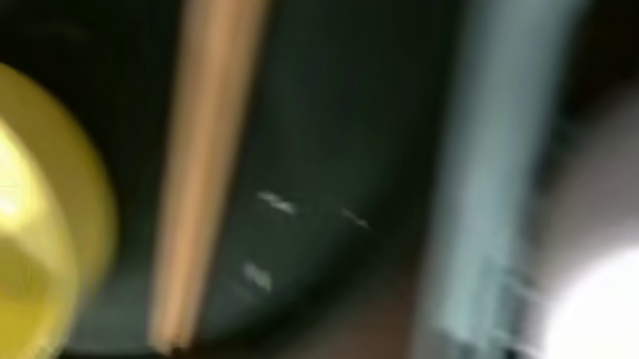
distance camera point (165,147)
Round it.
about 27 centimeters
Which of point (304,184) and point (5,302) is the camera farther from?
point (5,302)
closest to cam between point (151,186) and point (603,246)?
point (603,246)
